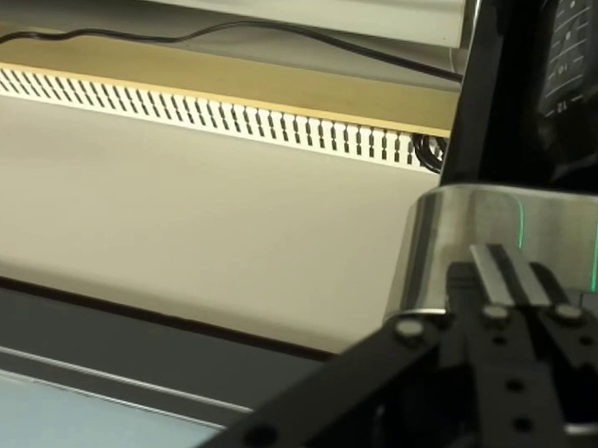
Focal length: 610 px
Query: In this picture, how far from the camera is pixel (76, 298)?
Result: The distance from the camera to pixel (76, 298) is 58.0cm.
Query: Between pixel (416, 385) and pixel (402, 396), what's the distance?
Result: The segment joining pixel (416, 385) and pixel (402, 396) has a length of 0.3cm.
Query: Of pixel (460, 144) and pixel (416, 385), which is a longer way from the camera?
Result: Comparing pixel (460, 144) with pixel (416, 385), the object at greater depth is pixel (460, 144).
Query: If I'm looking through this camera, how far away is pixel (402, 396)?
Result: The image puts pixel (402, 396) at a depth of 11.3cm.
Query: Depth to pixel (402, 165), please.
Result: Relative to the camera, pixel (402, 165) sits at a depth of 58.4cm.
